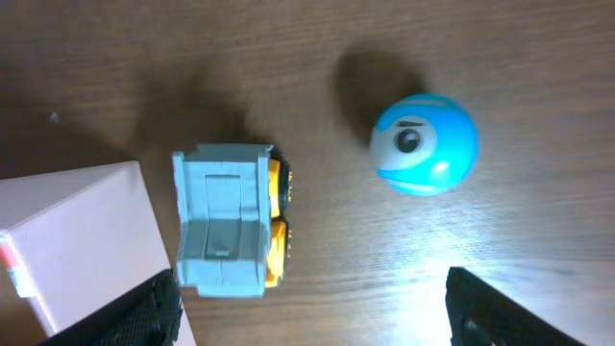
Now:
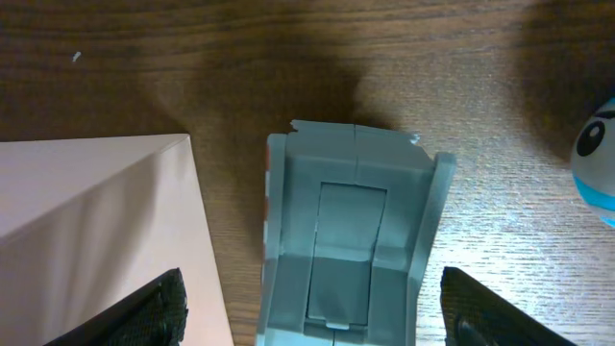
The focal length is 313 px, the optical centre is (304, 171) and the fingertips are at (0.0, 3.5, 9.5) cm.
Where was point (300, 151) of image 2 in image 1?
[191, 159]
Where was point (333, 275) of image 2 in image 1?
[220, 228]
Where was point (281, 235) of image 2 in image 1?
[187, 208]
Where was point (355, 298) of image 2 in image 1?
[233, 238]
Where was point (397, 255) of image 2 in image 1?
[253, 212]
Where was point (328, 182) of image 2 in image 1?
[208, 174]
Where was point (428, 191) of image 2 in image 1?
[257, 173]
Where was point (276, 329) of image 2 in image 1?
[188, 259]
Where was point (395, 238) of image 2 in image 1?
[250, 202]
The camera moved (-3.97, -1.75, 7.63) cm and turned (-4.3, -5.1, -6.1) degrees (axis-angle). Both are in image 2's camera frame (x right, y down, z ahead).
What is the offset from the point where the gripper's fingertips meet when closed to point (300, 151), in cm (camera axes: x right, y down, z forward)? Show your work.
In image 1: (191, 159)
Lens distortion: small
Without the rotation = (191, 159) rotated by (4.3, 5.1, 6.1) degrees = (224, 126)
Shift in x = 224 - 300 = -76 px
Pixels from centre = 224 - 304 = -80 px
Depth = (focal length · move right - pixels from centre · move ahead) / shift = (313 · (-3.97) - (-80) · 7.63) / (-76) = (-1242.61 - (-610.4)) / (-76) = -632.21 / (-76) = 8.3 cm
Right of the camera = (x - centre x) · depth / focal length = (300 - 304) · 8.3 / 313 = -0.1 cm
Down from the camera = (y - centre y) · depth / focal length = (151 - 171) · 8.3 / 313 = -0.5 cm
From the fingertips = (right, down, depth) - fingertips = (-0.1, -0.5, 8.3) - (0.0, 3.5, 9.5) = (-0.1, -4.0, -1.2) cm
Is that point where the fingertips would close? no
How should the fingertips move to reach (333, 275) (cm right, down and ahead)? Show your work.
In image 1: (220, 228)
Lens distortion: small
Without the rotation = (220, 228) rotated by (4.3, 5.1, 6.1) degrees = (246, 196)
Shift in x = 246 - 333 = -87 px
Pixels from centre = 246 - 304 = -58 px
Depth = (focal length · move right - pixels from centre · move ahead) / shift = (313 · (-3.97) - (-58) · 7.63) / (-87) = (-1242.61 - (-442.54)) / (-87) = -800.07 / (-87) = 9.2 cm
Right of the camera = (x - centre x) · depth / focal length = (333 - 304) · 9.2 / 313 = 0.9 cm
Down from the camera = (y - centre y) · depth / focal length = (275 - 171) · 9.2 / 313 = 3.1 cm
From the fingertips = (right, down, depth) - fingertips = (0.9, 3.1, 9.2) - (0.0, 3.5, 9.5) = (0.9, -0.4, -0.3) cm
Is that point where the fingertips would close? yes
